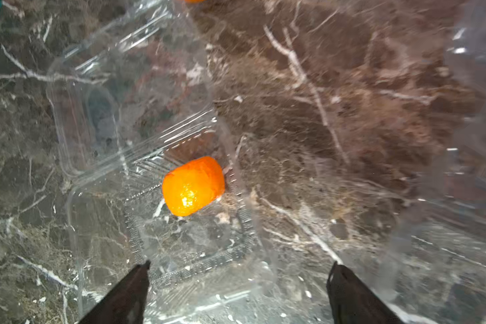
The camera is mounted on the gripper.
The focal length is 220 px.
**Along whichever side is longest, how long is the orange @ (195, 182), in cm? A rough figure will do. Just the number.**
6

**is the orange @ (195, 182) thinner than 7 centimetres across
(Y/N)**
Y

